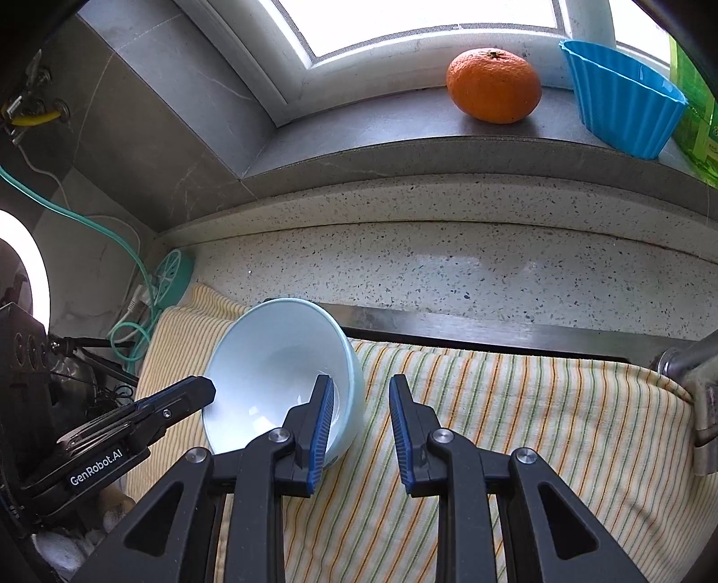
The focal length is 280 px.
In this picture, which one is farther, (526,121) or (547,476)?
(526,121)

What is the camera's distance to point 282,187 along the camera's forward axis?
274mm

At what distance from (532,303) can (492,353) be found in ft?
0.189

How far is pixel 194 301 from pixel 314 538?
1.140 feet

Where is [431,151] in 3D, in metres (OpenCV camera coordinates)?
(0.056, -0.127, 0.188)

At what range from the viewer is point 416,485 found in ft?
0.211

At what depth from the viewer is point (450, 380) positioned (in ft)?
0.516

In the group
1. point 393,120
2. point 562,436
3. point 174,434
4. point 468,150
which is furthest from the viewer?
point 174,434

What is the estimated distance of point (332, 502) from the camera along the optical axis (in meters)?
0.149

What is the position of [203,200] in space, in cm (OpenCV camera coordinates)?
(-22.5, -15.8, 32.6)

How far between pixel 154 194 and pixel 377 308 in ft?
1.332

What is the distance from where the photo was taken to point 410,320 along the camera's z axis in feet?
0.711

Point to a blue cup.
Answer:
(624, 99)

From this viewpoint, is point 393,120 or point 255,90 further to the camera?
point 255,90

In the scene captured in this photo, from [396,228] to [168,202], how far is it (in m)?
0.367

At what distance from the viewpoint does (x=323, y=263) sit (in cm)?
28.3

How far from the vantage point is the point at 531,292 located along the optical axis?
0.615 feet

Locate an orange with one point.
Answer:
(494,85)

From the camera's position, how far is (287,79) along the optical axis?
0.787 feet
